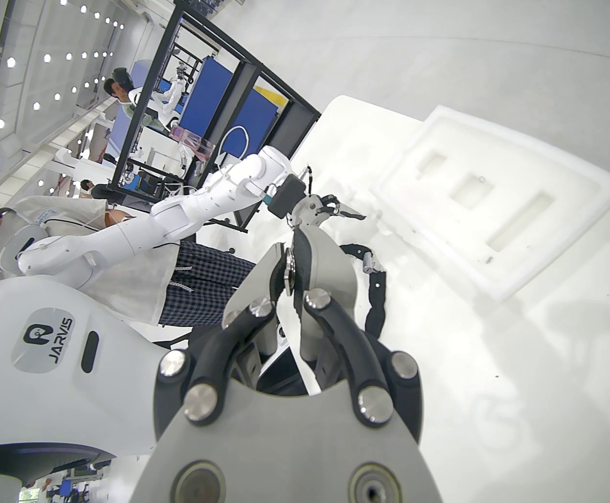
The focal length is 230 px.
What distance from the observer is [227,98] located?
1130 mm

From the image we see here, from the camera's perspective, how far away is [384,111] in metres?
0.563

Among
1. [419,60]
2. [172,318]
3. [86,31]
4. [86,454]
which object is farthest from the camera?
[86,31]

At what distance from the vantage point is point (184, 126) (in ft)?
5.826

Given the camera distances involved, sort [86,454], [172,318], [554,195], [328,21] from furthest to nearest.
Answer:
[328,21] → [172,318] → [86,454] → [554,195]

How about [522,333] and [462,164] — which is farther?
[462,164]

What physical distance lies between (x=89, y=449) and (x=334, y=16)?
309.4 centimetres

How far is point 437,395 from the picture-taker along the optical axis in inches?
14.30

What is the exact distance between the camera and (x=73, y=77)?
4249 mm

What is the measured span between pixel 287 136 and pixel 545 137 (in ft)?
3.653

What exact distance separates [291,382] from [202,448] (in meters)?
1.019

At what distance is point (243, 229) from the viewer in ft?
4.449

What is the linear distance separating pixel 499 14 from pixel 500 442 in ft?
5.556

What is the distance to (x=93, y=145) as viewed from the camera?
464.5cm

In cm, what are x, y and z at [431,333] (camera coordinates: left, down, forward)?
(-21.0, 13.6, 39.0)

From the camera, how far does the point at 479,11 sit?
102.7 centimetres

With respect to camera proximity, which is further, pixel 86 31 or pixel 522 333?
pixel 86 31

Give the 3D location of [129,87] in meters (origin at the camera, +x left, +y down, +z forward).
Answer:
(1.881, -1.756, 2.249)

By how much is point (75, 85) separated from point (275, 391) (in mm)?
7290

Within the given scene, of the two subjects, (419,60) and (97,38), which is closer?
(419,60)

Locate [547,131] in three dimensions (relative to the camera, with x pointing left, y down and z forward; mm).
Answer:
(-893, -439, 773)

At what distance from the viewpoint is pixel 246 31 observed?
139.84 inches

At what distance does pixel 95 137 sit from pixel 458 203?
691.2cm
